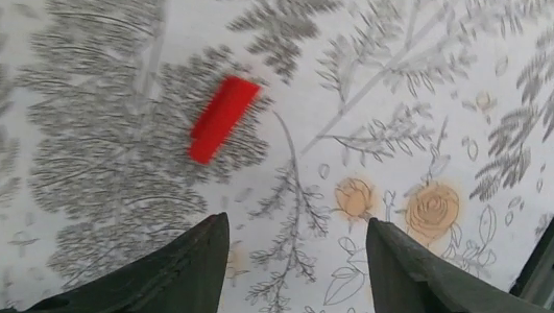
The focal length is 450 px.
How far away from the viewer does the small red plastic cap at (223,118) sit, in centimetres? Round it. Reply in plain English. Somewhere near 19cm.
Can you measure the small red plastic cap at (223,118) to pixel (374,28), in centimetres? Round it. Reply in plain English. It's about 7cm.
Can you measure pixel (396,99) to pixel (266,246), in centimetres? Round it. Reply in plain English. Roughly 9cm.
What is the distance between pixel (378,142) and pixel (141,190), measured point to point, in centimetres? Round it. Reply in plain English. Estimated: 11cm.
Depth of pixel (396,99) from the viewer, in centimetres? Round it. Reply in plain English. That's 20cm.
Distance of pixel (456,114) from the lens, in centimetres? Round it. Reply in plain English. Close to 20cm.
